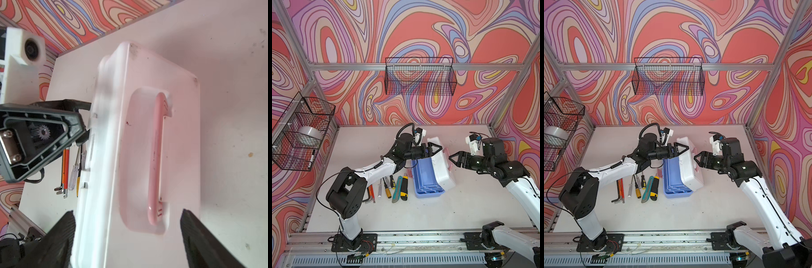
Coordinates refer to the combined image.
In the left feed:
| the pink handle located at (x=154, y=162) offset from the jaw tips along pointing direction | 6.9 centimetres |
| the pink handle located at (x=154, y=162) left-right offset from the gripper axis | right by 3.3 centimetres |
